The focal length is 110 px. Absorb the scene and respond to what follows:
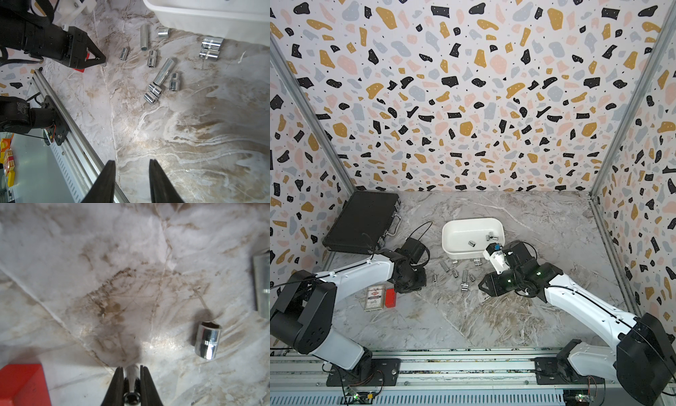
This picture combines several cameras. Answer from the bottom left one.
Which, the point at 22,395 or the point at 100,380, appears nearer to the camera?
the point at 22,395

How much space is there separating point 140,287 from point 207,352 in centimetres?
6.9

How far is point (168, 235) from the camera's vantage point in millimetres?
78

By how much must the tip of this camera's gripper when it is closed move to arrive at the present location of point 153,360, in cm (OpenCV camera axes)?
(1.9, -0.6, 0.9)

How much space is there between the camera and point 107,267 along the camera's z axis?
7.9cm

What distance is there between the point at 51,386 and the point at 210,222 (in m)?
0.176

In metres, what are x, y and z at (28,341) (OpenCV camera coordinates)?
(-0.084, 0.027, 0.087)

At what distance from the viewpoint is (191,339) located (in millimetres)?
101

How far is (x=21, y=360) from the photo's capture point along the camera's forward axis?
91mm

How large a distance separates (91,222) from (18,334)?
0.095 m

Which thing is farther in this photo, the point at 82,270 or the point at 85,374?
the point at 85,374

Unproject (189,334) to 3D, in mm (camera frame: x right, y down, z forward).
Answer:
(47, 25, 99)

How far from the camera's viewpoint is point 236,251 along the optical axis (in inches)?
3.33

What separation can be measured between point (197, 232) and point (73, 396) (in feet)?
0.542

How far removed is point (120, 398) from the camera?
5.9 cm

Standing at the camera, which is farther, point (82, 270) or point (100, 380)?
point (100, 380)

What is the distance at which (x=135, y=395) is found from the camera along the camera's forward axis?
0.064 meters

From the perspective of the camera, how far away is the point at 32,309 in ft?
0.267

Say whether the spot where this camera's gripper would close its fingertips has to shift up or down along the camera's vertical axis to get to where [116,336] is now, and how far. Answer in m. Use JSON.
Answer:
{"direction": "up", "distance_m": 0.029}

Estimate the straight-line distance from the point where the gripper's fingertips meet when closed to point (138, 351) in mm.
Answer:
17

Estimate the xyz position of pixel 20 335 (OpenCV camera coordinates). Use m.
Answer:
(-0.089, 0.022, 0.085)

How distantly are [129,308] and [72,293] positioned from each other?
0.140 feet

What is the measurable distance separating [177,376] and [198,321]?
5.4 centimetres

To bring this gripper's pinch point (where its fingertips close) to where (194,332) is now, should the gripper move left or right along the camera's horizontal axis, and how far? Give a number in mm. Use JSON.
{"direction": "right", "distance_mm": 53}

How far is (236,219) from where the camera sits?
79 millimetres
